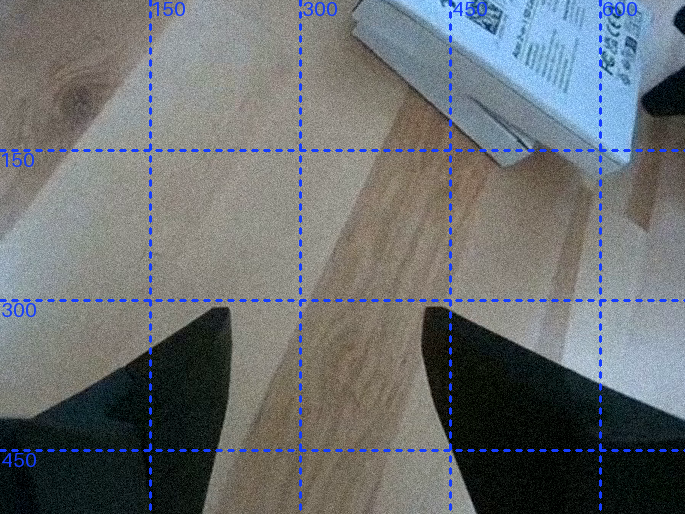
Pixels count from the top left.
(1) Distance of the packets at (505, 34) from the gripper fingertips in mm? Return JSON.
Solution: {"value_mm": 133}
